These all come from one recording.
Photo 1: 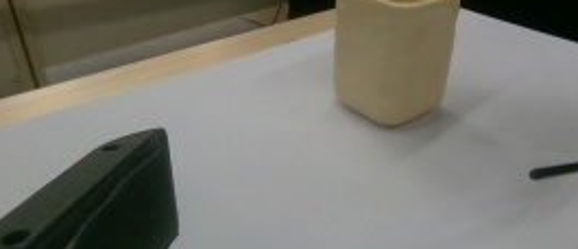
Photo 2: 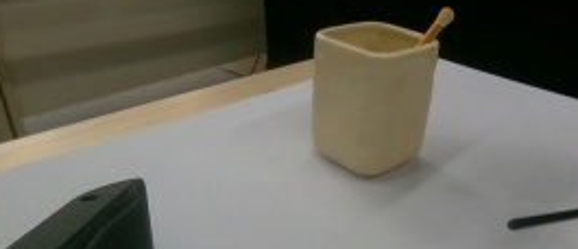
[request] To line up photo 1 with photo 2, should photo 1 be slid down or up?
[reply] Down.
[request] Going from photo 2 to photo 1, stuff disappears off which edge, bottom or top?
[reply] Top.
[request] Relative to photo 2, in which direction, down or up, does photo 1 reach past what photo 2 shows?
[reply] Down.
